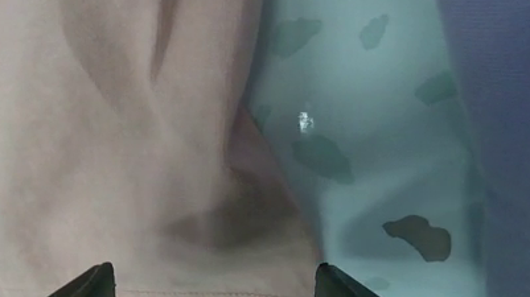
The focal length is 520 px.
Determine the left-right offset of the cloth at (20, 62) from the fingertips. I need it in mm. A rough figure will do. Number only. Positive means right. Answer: -60
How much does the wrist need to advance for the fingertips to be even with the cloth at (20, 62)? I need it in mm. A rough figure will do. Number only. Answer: 57
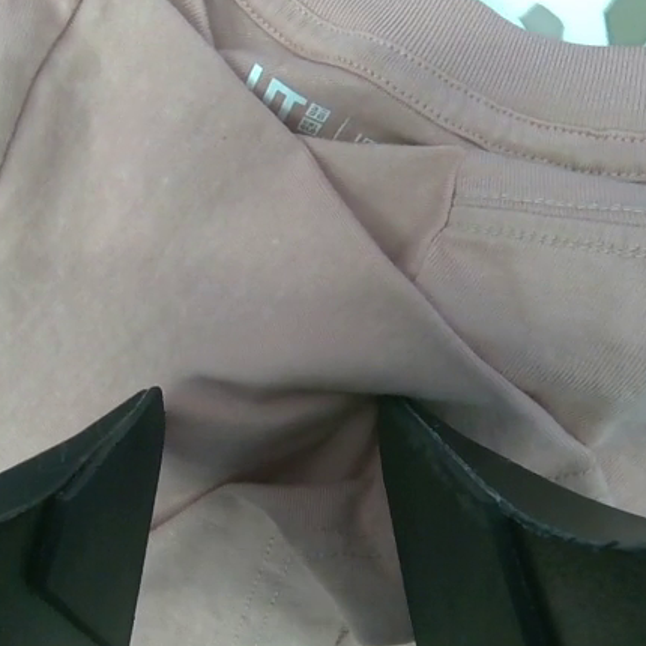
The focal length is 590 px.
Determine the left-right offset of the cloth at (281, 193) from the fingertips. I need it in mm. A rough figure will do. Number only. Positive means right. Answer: 3
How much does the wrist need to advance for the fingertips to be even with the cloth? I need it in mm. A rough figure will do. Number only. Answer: 25
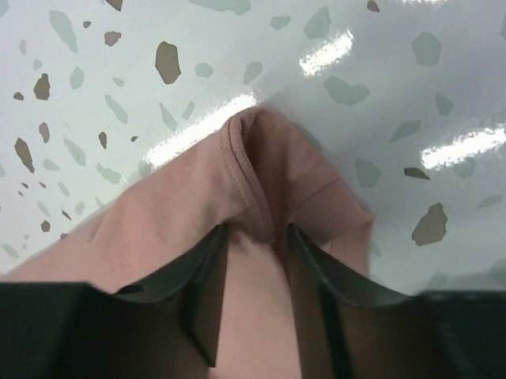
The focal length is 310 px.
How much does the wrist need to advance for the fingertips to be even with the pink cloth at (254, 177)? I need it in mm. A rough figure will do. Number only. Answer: 8
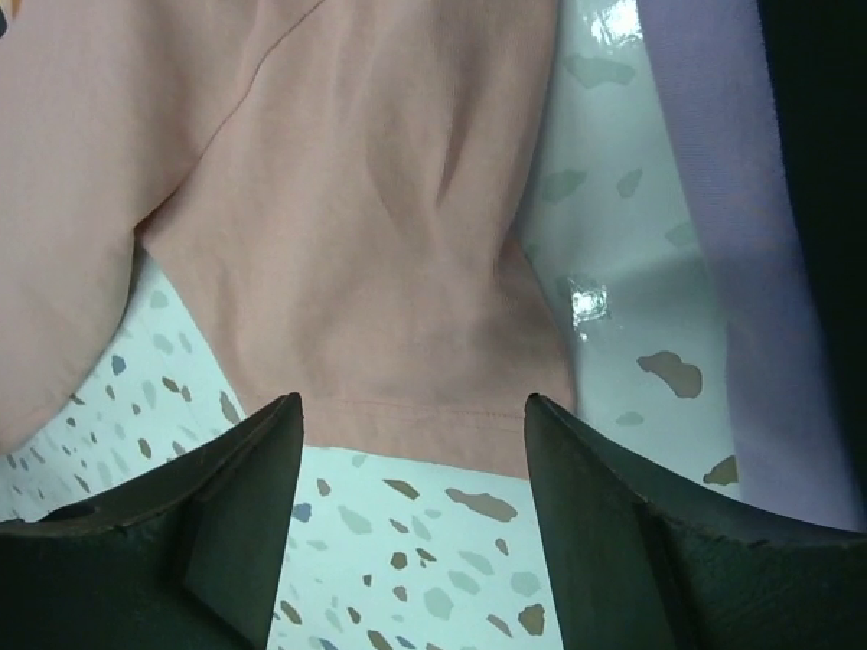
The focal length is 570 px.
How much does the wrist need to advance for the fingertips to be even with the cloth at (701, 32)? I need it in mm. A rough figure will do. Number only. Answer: 40
